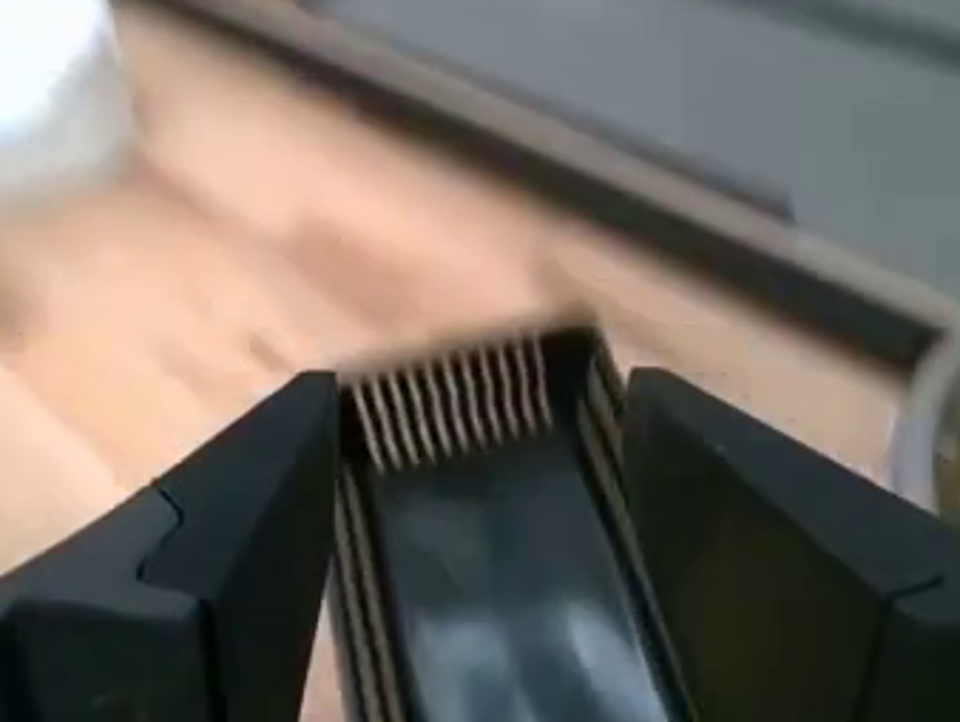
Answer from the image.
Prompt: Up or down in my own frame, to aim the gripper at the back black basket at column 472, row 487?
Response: The gripper should go down.

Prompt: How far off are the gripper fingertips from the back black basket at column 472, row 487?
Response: Around 25.2 centimetres, I'd say.

